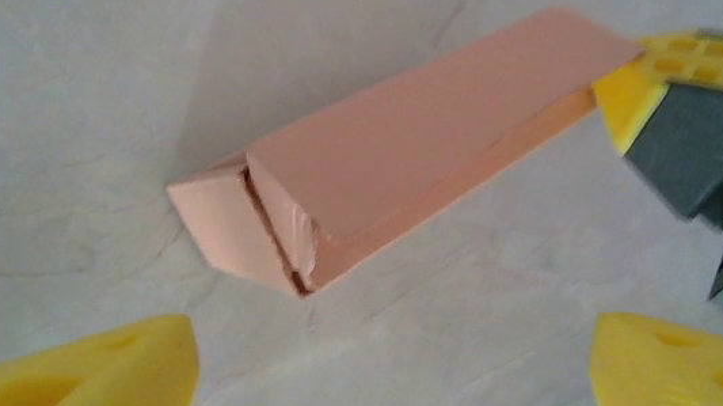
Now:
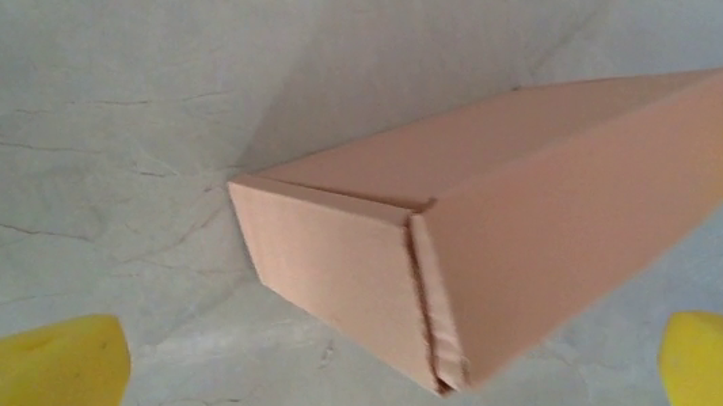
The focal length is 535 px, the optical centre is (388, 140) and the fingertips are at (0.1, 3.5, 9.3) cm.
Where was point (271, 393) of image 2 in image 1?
[271, 362]
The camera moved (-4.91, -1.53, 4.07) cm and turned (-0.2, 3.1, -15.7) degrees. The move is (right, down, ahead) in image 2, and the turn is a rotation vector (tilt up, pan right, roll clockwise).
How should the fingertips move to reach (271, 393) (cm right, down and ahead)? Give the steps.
Same point in image 1: (271, 362)
Lens distortion: small
With the camera's turn undone = (271, 362) rotated by (0.2, -3.1, 15.7) degrees = (184, 319)
Disparity in x = 184 - 271 = -87 px
Pixels from centre = 184 - 388 = -204 px
Depth = (focal length · move right - pixels from centre · move ahead) / disparity = (535 · (-4.91) - (-204) · 4.07) / (-87) = (-2626.85 - (-830.28)) / (-87) = -1796.57 / (-87) = 20.7 cm
Right of the camera = (x - centre x) · depth / focal length = (271 - 388) · 20.7 / 535 = -4.5 cm
Down from the camera = (y - centre y) · depth / focal length = (393 - 140) · 20.7 / 535 = 9.8 cm
Offset = (right, down, depth) - fingertips = (-4.5, 9.8, 20.7) - (0.1, 3.5, 9.3) = (-4.6, 6.3, 11.4) cm
If I closed now, would that point be between the fingertips? no
